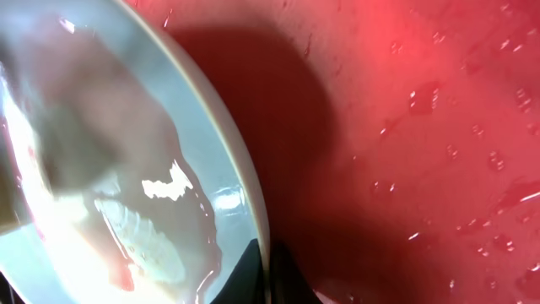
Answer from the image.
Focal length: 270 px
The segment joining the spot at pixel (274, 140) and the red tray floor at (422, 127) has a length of 1.7 in.
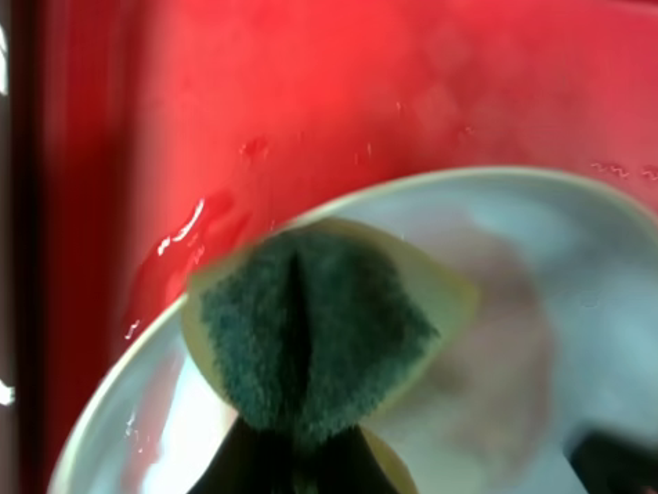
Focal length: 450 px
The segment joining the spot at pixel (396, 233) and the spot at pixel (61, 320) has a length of 4.3 in.
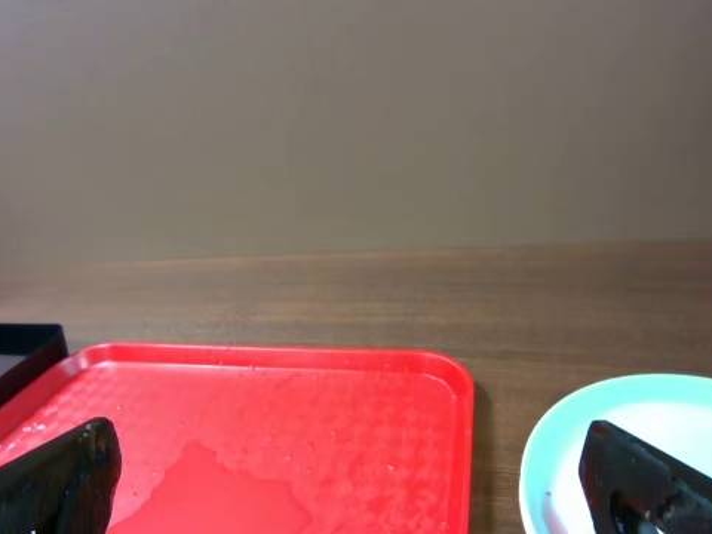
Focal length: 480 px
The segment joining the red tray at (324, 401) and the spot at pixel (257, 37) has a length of 16.8 in.
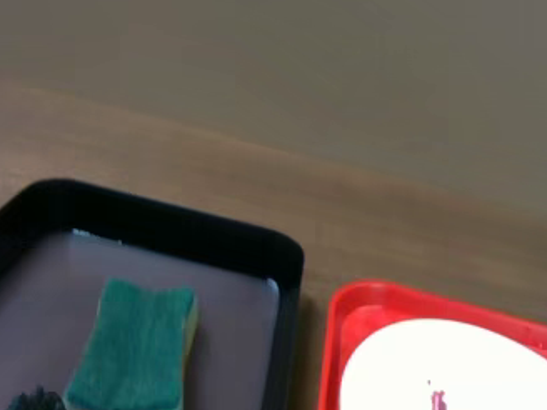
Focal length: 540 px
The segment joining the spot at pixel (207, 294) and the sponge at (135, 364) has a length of 3.9 in.
